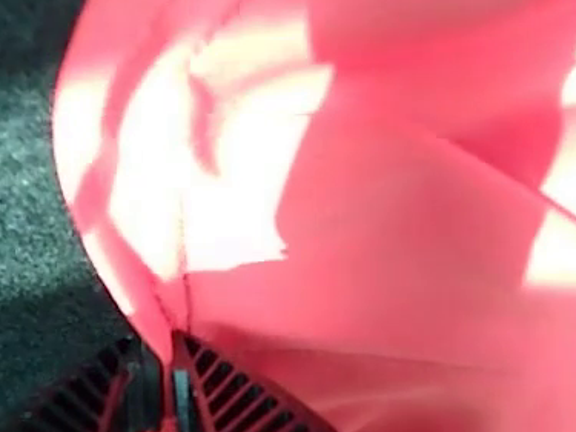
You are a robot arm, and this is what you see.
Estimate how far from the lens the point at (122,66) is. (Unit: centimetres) 9.7 centimetres
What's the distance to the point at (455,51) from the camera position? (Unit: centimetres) 10.4 centimetres
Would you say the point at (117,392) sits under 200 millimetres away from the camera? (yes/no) Yes
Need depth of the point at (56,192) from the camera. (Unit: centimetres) 11.5 centimetres
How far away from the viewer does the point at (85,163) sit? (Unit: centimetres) 10.6 centimetres
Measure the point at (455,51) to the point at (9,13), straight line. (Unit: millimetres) 62 millimetres
